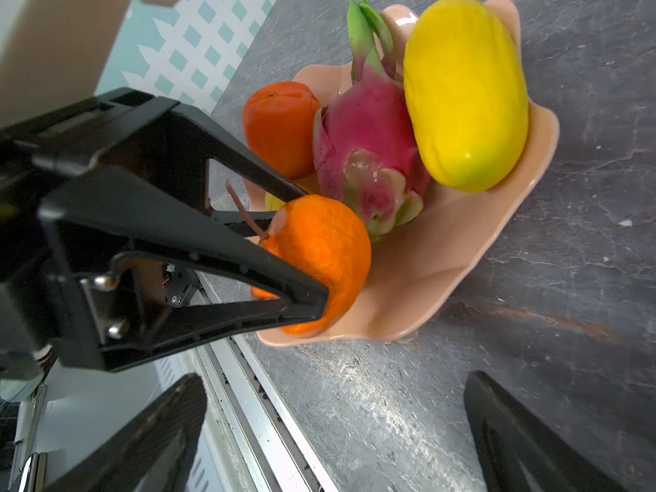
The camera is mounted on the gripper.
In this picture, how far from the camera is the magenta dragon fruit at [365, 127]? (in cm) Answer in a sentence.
The camera sees the magenta dragon fruit at [365, 127] at a depth of 16.1 cm.
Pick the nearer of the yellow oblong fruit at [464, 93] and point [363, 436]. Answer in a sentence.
Comparing how far the yellow oblong fruit at [464, 93] and point [363, 436] are from the camera, the nearer is the yellow oblong fruit at [464, 93].
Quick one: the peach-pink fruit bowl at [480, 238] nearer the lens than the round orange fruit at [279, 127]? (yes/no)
yes
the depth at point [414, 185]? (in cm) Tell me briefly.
Point [414, 185] has a depth from the camera of 16.3 cm.
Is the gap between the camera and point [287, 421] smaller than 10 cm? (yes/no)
no
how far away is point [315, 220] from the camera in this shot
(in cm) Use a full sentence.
The distance between the camera and point [315, 220] comes out to 11.7 cm.
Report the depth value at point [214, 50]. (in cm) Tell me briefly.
From the lens, point [214, 50] is about 64.1 cm away.
